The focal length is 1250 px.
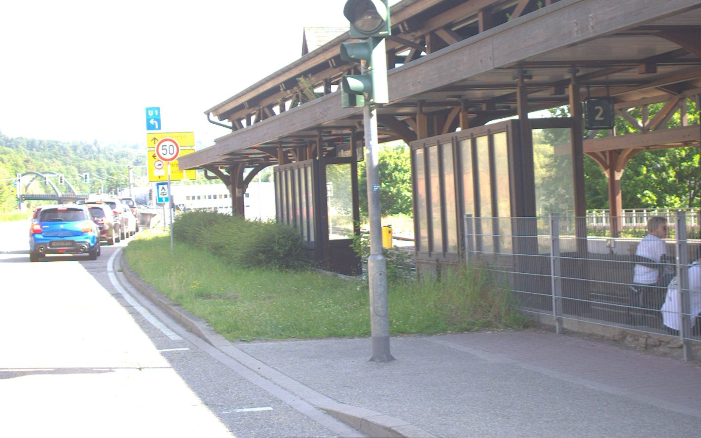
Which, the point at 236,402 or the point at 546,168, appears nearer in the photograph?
the point at 236,402

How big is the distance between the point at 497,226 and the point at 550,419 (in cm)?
645

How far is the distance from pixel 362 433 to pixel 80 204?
26021 mm

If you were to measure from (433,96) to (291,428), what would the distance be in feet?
32.6

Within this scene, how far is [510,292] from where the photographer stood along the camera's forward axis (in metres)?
13.9

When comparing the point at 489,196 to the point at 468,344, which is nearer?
the point at 468,344

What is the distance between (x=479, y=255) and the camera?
14.9 meters

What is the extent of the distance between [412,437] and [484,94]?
10.9 metres

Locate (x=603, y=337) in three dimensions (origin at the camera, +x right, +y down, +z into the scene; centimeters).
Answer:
(251, 120, 1232)

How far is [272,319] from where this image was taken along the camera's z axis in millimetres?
14105

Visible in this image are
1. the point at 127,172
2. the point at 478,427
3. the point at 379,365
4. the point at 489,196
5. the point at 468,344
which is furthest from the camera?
the point at 127,172

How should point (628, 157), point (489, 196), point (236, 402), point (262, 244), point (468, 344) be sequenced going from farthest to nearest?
point (628, 157)
point (262, 244)
point (489, 196)
point (468, 344)
point (236, 402)

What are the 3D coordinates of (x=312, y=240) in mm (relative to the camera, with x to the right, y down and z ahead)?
(-649, 474, 22918)

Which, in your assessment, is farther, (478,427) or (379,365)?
(379,365)

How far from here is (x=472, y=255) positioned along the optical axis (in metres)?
15.3

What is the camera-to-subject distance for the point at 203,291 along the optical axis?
17.4 metres

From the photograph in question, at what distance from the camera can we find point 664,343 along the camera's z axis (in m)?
11.1

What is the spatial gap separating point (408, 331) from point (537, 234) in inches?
80.6

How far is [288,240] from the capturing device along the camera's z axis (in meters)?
23.0

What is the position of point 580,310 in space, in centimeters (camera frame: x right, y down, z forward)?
(229, 94, 1236)

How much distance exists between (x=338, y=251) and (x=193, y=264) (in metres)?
3.07

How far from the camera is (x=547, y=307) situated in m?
14.6

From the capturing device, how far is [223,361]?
11.8 metres
